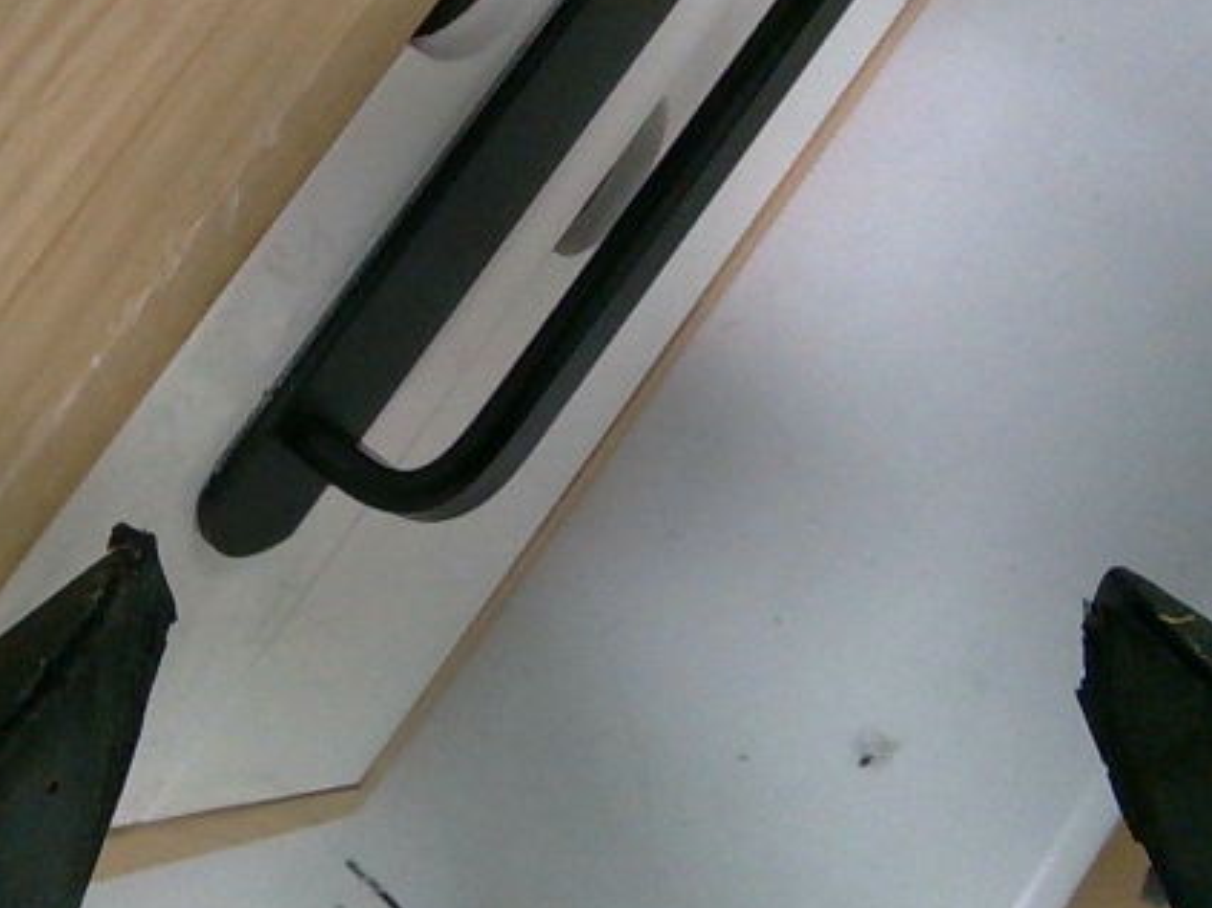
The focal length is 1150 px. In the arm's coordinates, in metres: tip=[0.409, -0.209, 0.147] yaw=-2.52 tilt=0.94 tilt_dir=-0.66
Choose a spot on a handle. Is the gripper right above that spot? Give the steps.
Handle: pixel (303, 449)
Spot straight below the gripper: (823, 688)
Error right in the picture ≈ -0.065 m
Error up in the picture ≈ 0.028 m
Picture right, in the arm's axes = (cos(yaw), sin(yaw)) = (cos(-2.52), sin(-2.52)) = (-0.813, -0.582)
Picture up, in the arm's axes = (-sin(yaw), cos(yaw)) = (0.582, -0.813)
Move = error right × picture right + error up × picture up = -0.065 × (-0.813, -0.582) + 0.028 × (0.582, -0.813) = (0.069, 0.015) m
Goal = tip + move = (0.409, -0.209) + (0.069, 0.015) = (0.478, -0.194) m
Length of the move = √(0.069² + 0.015²) = 0.071 m
Lined up (within 0.02 m)? 0.071 ≥ 0.02, so no
